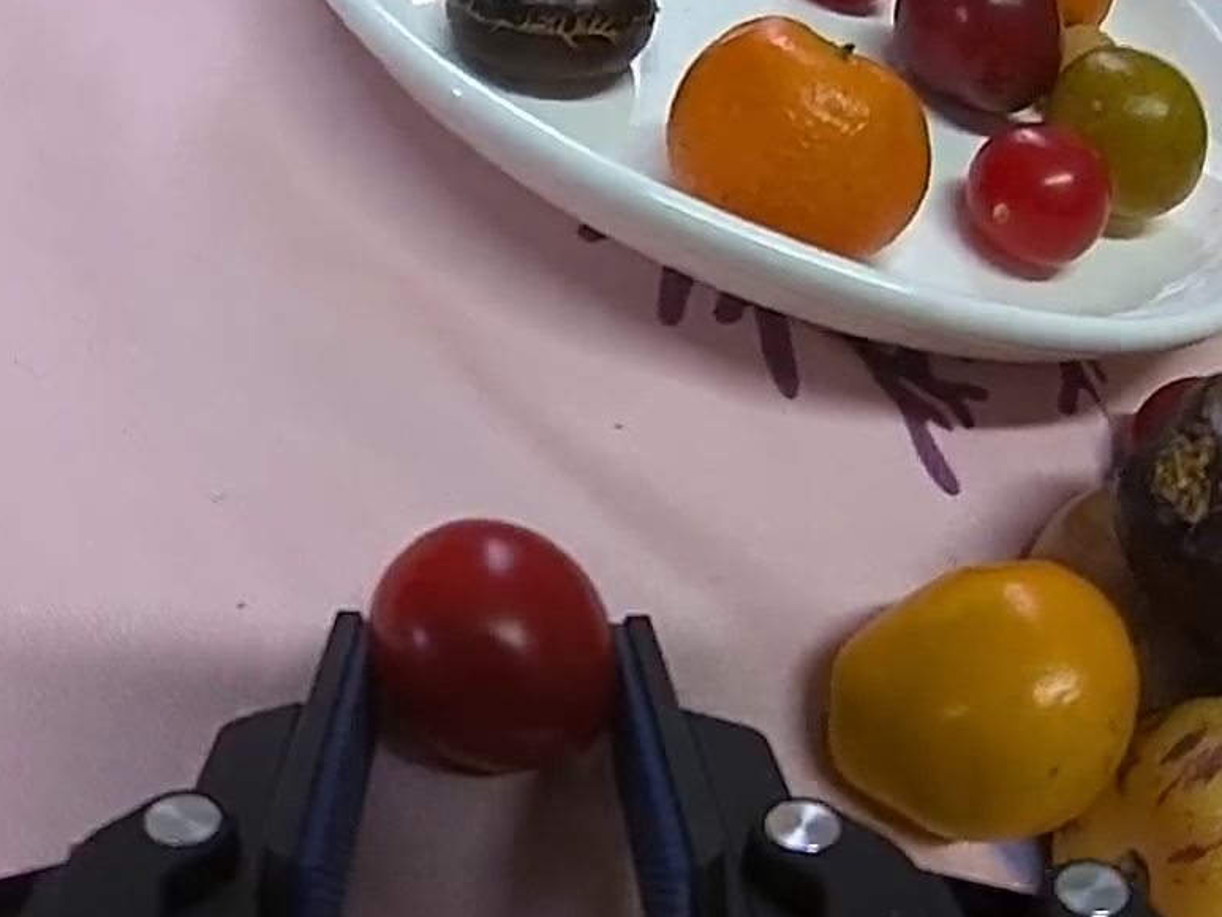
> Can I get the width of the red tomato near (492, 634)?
28mm
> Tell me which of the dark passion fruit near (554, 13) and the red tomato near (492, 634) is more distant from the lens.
the dark passion fruit
